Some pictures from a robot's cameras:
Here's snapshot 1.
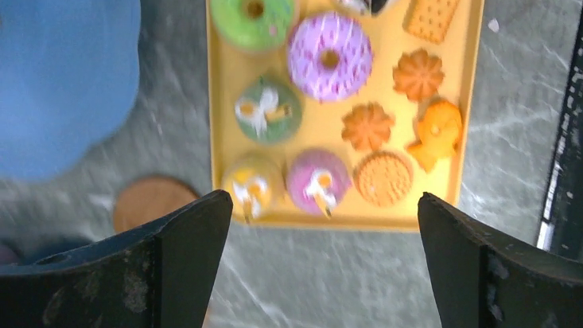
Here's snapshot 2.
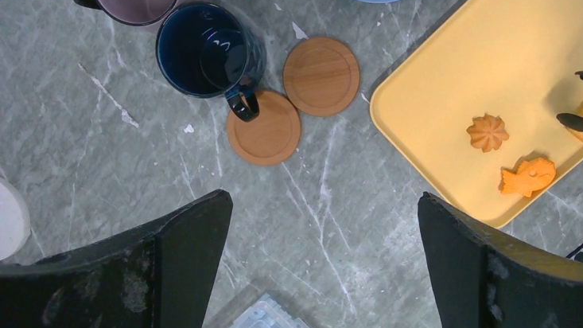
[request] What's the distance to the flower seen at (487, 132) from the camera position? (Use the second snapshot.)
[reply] The flower seen at (487, 132) sits about 39.3cm away.
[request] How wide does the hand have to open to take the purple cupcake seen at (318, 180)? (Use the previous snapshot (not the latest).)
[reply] Something like 5.2cm.
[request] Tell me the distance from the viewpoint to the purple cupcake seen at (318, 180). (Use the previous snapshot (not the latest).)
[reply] 28.2cm from the camera.
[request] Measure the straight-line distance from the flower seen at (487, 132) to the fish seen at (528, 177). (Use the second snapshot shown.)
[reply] It comes to 6.8cm.
